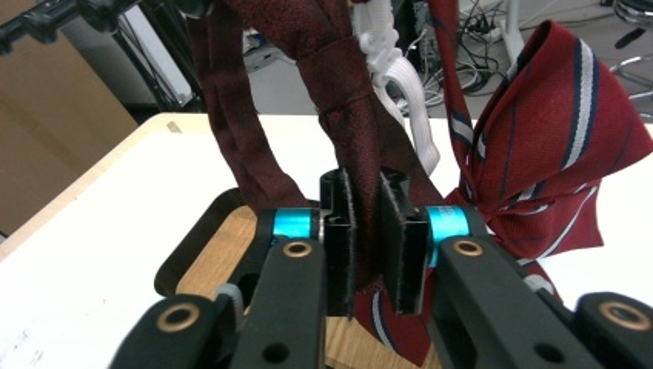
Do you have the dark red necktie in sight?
yes
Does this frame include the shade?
no
